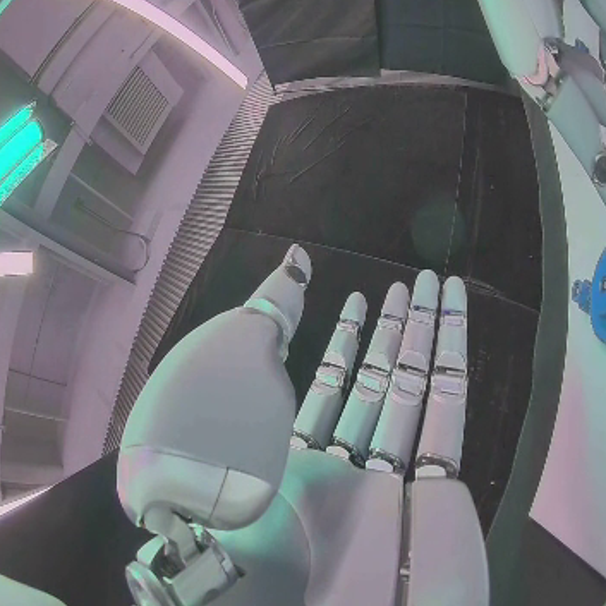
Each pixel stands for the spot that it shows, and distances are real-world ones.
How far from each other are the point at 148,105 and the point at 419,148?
2006 mm

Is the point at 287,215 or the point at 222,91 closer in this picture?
the point at 287,215

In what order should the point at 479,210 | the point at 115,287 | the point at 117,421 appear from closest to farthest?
the point at 479,210 → the point at 117,421 → the point at 115,287

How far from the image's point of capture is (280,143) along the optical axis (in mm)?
1113

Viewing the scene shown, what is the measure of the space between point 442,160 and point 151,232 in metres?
1.82

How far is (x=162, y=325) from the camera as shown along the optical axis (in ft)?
3.75

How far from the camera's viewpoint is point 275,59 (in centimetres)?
104.1

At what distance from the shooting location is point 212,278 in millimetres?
1038

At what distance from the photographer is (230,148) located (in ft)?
4.36

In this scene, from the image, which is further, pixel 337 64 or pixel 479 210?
pixel 337 64

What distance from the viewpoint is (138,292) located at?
1.35 m

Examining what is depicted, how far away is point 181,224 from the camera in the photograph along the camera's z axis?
1.34 metres

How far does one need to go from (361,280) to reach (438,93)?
2.785 ft

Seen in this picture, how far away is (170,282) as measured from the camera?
1211 millimetres

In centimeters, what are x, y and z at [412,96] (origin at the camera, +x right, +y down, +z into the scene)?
(52.6, -76.5, 87.2)

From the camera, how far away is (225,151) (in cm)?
134.4

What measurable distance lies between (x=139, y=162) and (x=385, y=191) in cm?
190.5

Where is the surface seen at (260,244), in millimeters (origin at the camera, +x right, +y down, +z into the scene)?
(-181, -201, 970)

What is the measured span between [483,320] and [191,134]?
2076 millimetres

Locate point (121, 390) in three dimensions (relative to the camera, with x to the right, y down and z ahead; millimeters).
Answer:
(-1174, 453, 1173)

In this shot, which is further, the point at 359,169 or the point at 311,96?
the point at 311,96

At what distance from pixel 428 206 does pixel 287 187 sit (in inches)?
23.23

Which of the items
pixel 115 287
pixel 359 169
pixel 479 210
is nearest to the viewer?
pixel 479 210
